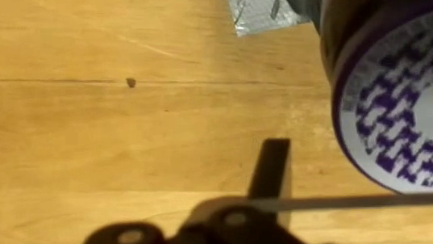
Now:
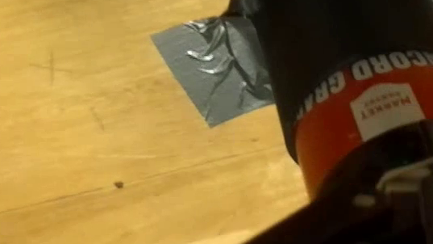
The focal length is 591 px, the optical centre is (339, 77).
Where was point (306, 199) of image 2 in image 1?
[320, 172]
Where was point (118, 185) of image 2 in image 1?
[131, 83]
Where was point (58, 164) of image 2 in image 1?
[77, 34]
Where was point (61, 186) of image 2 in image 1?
[74, 64]
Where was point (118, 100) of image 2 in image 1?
out of view
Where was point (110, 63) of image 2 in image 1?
out of view
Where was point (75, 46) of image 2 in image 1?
out of view
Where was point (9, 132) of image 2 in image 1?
out of view
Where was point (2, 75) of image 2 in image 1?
out of view
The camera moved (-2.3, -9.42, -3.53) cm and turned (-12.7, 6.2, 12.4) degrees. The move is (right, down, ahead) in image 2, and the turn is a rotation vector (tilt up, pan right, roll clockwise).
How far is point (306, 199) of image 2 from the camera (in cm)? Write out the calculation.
Match in image 1: (320, 172)
Lens distortion: small
Without the rotation = (320, 172) rotated by (12.7, -6.2, -12.4) degrees = (263, 50)
Disparity in y = 50 - 199 = -149 px
Pixels from centre = 50 - 77 = -27 px
Depth = (focal length * move down - pixels from centre * move ahead) / disparity = (591 * (-9.42) - (-27) * (-3.53)) / (-149) = (-5567.22 - 95.31) / (-149) = -5662.53 / (-149) = 38.0 cm
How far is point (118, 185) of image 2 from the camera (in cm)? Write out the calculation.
Match in image 1: (131, 83)
Lens distortion: small
Without the rotation = (131, 83) rotated by (12.7, -6.2, -12.4) degrees = (45, 3)
Disparity in y = 3 - 185 = -182 px
Pixels from centre = 3 - 77 = -74 px
Depth = (focal length * move down - pixels from centre * move ahead) / disparity = (591 * (-9.42) - (-74) * (-3.53)) / (-182) = (-5567.22 - 261.22) / (-182) = -5828.44 / (-182) = 32.0 cm
